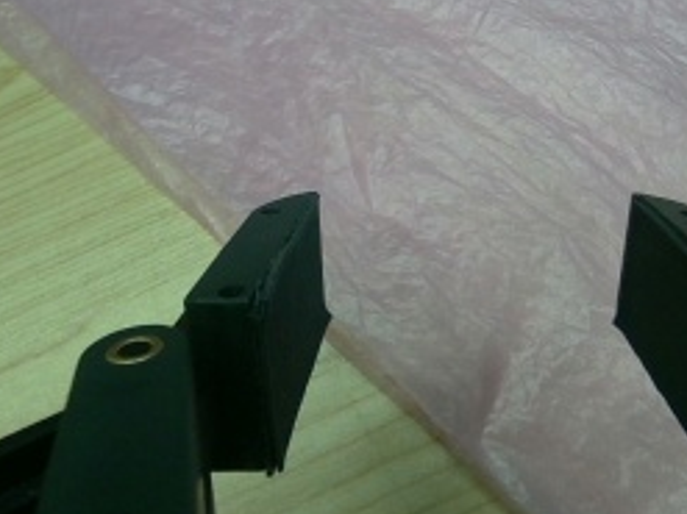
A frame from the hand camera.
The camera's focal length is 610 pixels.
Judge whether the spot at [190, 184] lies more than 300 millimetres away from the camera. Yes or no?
no
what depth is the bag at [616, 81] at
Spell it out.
one hundred sixty-five millimetres
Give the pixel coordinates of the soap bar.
soap bar not visible
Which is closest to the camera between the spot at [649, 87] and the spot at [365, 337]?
the spot at [365, 337]
